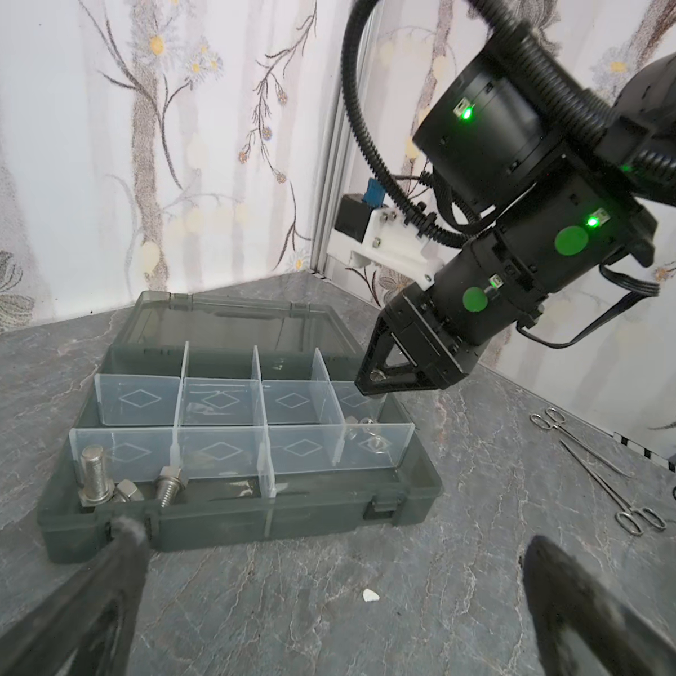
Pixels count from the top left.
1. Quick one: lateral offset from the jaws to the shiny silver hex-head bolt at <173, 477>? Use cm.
Something like 12.4 centimetres left.
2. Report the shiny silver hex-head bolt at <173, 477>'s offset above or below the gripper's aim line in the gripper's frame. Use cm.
Shift 14.1 centimetres down.
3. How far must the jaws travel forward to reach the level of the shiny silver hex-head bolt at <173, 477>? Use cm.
Roughly 15.5 centimetres.
